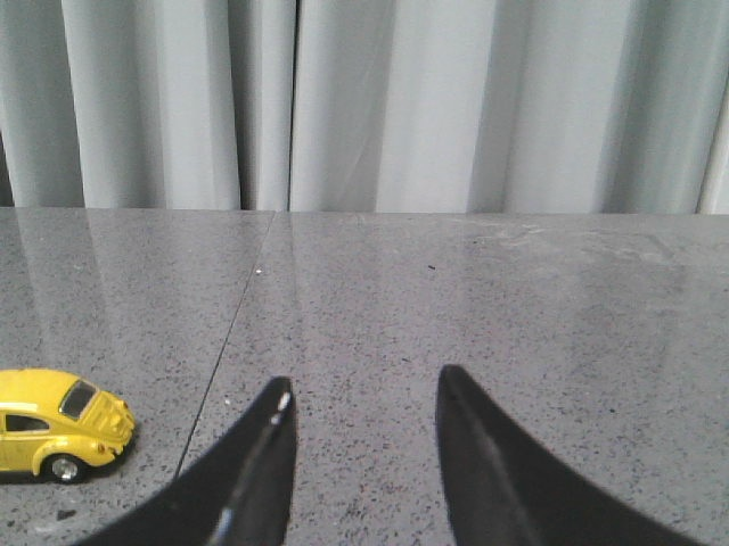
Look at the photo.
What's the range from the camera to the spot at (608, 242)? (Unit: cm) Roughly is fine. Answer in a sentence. The depth of the spot at (608, 242) is 63 centimetres.
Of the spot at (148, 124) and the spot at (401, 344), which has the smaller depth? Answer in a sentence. Looking at the spot at (148, 124) and the spot at (401, 344), what sits nearer the lens is the spot at (401, 344).
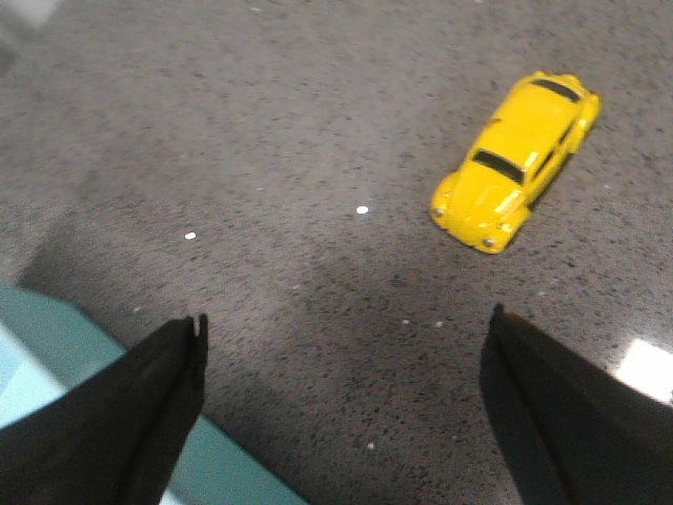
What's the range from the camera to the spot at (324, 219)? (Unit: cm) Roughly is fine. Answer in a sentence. The depth of the spot at (324, 219) is 33 centimetres.
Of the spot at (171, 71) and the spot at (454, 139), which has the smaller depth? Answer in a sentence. Looking at the spot at (171, 71) and the spot at (454, 139), what sits nearer the lens is the spot at (454, 139).
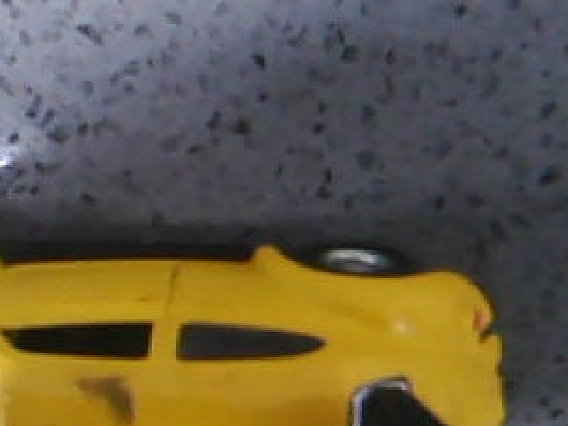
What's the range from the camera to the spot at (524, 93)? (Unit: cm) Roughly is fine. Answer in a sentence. The depth of the spot at (524, 93) is 16 centimetres.
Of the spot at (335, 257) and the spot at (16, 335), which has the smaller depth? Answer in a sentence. Looking at the spot at (335, 257) and the spot at (16, 335), what sits nearer the lens is the spot at (16, 335).
